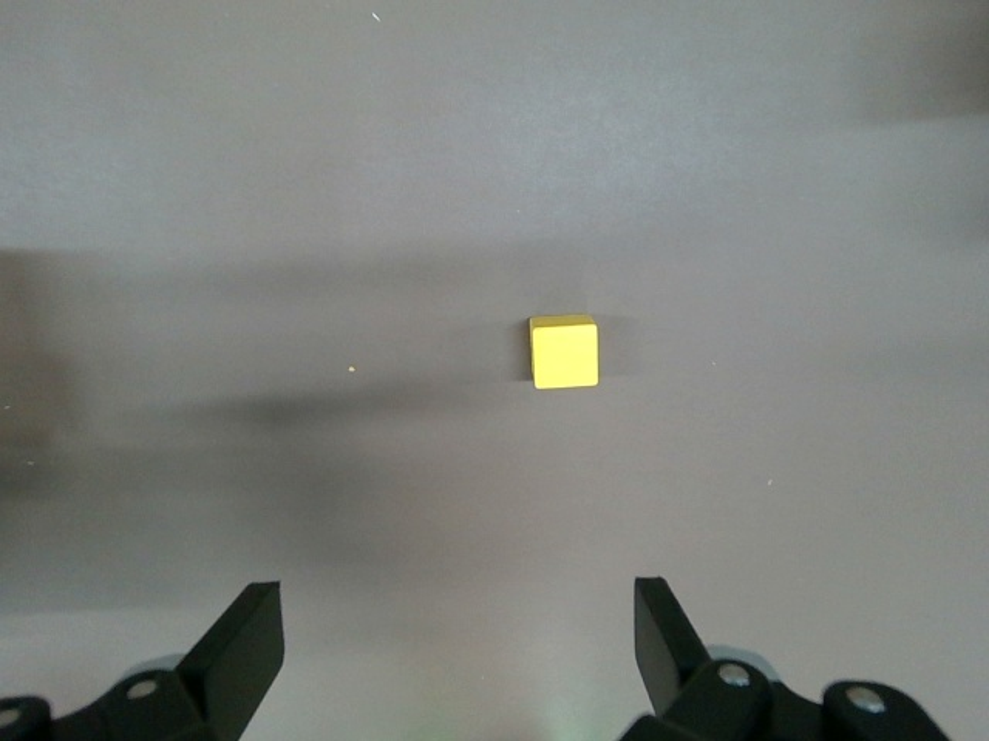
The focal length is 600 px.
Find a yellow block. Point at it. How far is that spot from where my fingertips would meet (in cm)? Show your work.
Where the fingertips would meet: at (458, 590), depth ≈ 16.4 cm
Yellow block: at (564, 340), depth ≈ 46.2 cm
Ahead = object depth - fingertip depth = 46.2 - 16.4 = 29.8 cm
Right of the fingertips ≈ 6.2 cm
Down from the fingertips ≈ -8.5 cm
Distance = √(ahead² + right² + down²) = √(29.8² + 6.2² + (-8.5)²) = 31.6 cm
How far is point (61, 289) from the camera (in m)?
0.49
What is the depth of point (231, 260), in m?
0.49
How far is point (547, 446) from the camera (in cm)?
53.6
